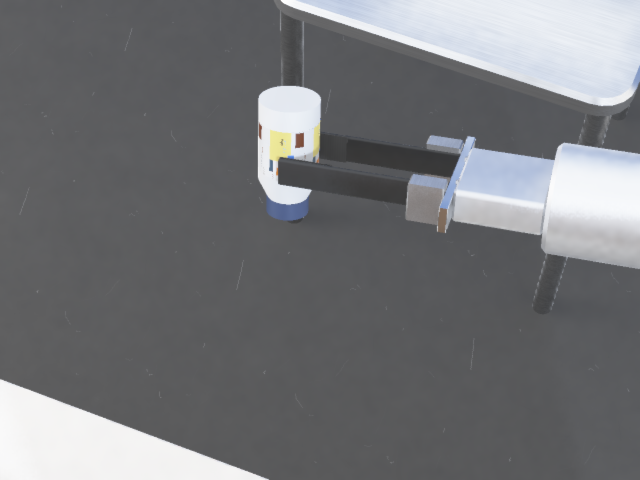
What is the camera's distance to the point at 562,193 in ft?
2.69

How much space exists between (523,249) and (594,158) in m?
1.03

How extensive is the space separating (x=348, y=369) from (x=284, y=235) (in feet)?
0.78

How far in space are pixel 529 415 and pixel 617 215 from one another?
92.6cm

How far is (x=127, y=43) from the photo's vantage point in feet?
6.76

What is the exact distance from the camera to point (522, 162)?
0.87 metres

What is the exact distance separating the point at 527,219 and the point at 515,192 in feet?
0.07

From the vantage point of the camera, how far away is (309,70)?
2033 millimetres

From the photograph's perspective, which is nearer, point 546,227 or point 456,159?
point 546,227

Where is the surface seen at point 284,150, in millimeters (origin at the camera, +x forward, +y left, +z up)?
(869, 24, 61)

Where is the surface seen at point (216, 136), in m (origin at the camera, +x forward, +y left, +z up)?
(1.957, 0.158, 0.158)

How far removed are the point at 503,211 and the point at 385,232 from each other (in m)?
1.03

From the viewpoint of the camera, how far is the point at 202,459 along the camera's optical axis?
39.59 inches

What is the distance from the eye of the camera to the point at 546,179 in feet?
2.80

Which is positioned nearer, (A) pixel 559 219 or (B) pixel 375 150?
(A) pixel 559 219

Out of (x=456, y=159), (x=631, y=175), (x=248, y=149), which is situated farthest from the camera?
(x=248, y=149)

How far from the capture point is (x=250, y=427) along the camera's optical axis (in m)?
1.69

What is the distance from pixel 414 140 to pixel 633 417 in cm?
53.8

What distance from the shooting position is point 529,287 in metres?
1.81

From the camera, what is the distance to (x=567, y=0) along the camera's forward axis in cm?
148.9

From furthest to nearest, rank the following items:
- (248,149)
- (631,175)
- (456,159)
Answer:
(248,149)
(456,159)
(631,175)

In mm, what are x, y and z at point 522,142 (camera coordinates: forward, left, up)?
(1956, -309, 149)

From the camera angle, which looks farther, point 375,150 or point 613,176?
point 375,150
